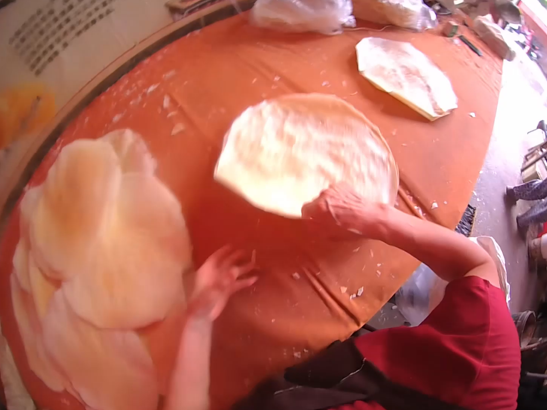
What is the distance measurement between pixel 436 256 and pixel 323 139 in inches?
13.15

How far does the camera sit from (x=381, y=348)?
0.783ft

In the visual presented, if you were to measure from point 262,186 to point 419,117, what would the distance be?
18.52 inches

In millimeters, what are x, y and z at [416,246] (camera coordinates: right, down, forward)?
(184, 54, 255)

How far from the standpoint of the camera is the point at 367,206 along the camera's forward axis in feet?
0.92

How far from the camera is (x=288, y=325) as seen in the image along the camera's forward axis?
1.284ft

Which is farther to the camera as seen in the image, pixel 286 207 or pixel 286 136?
pixel 286 136

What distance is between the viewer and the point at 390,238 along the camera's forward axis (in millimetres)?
263

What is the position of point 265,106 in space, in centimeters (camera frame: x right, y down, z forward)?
(-1.9, -22.7, 50.2)

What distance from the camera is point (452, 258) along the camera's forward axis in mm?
235

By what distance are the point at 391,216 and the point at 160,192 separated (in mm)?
437

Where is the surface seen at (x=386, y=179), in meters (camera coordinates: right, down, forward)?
(0.244, -0.053, 0.455)

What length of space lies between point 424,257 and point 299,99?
419 millimetres

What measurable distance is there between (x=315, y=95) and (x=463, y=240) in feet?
1.42

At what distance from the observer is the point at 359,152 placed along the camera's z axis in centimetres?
47.2

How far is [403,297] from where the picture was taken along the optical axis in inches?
32.97

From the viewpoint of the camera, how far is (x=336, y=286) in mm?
410

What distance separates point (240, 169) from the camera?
421mm

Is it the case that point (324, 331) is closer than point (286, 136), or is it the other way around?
point (324, 331)

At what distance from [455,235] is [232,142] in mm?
426

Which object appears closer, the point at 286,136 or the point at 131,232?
the point at 131,232
